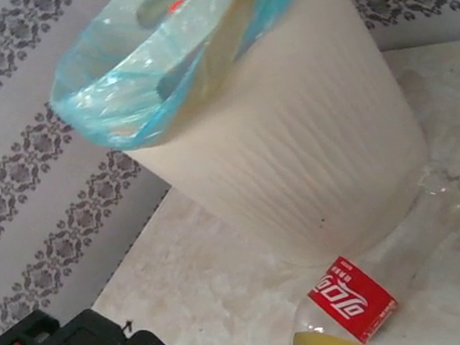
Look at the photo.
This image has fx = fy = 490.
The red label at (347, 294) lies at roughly 15.7 in from the camera.
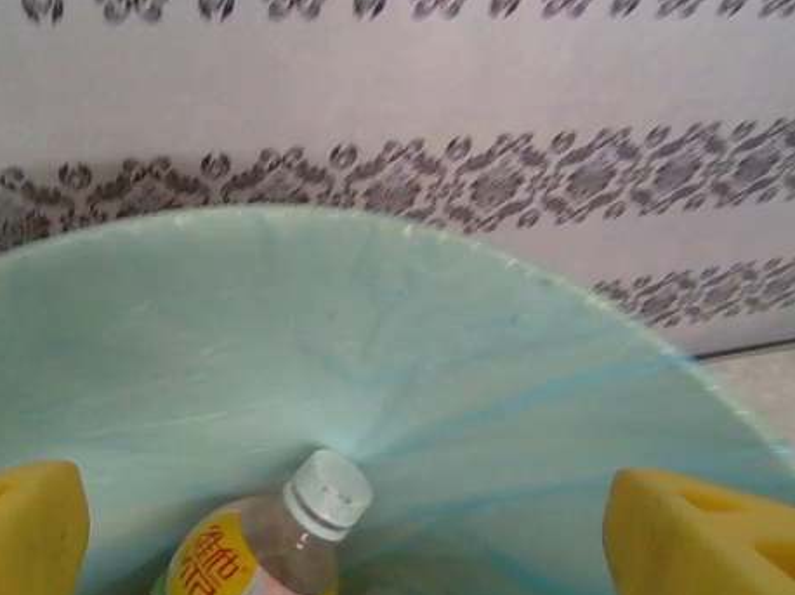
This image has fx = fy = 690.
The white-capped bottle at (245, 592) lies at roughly 9.8 in from the camera.
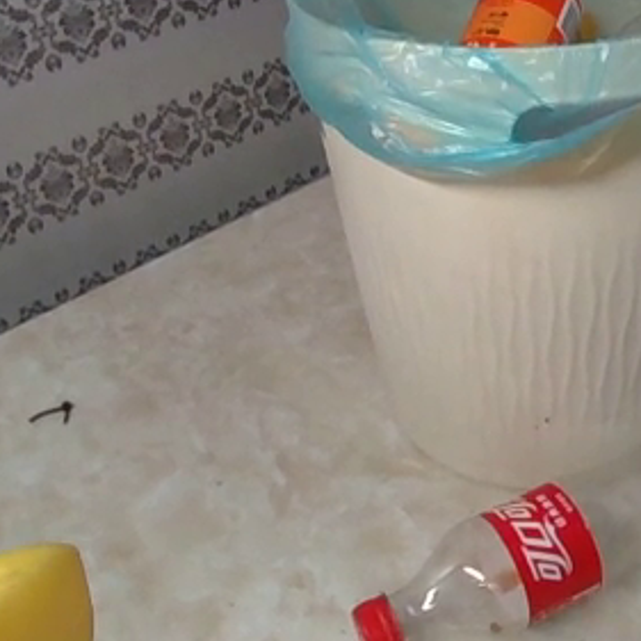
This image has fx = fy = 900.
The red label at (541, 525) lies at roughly 18.3 in from the camera.
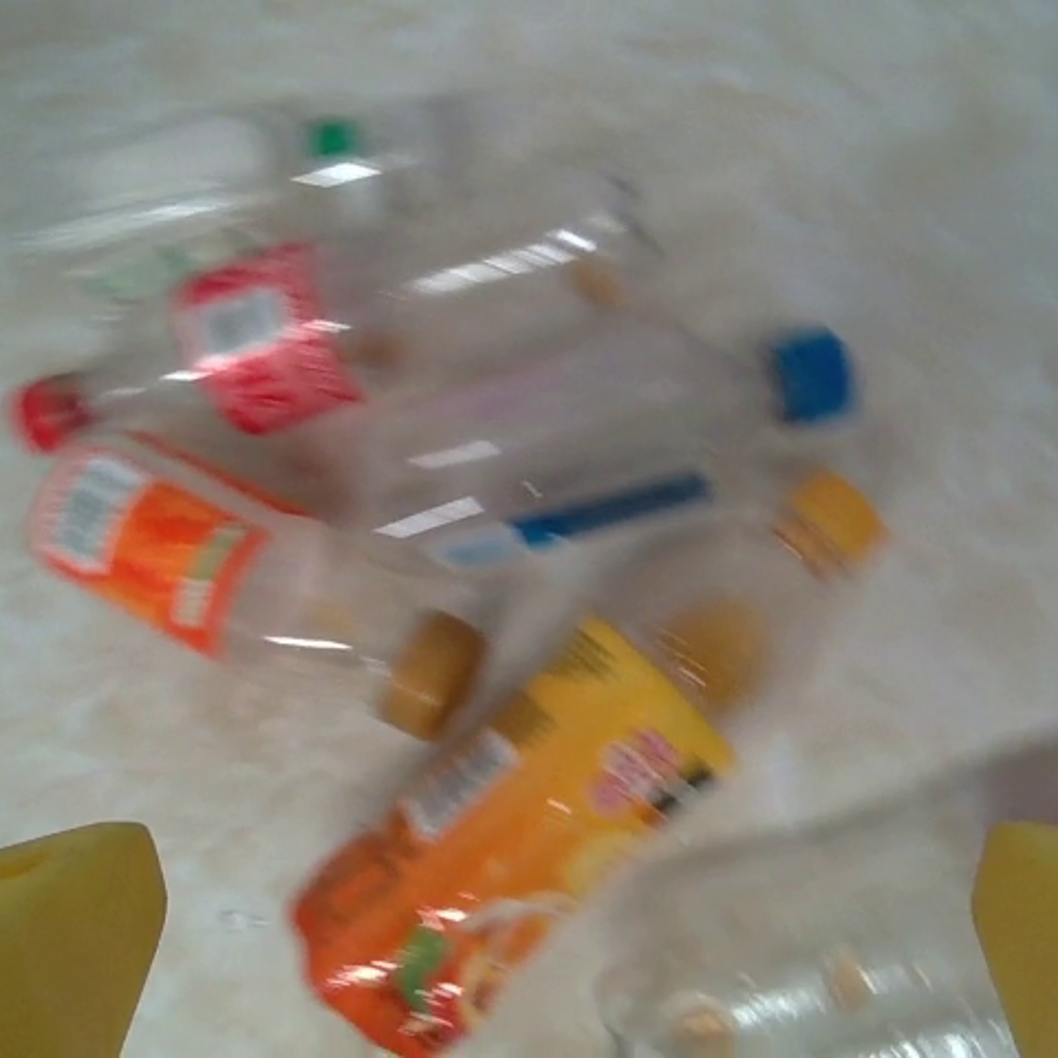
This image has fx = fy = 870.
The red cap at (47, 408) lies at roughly 12.5 in from the camera.
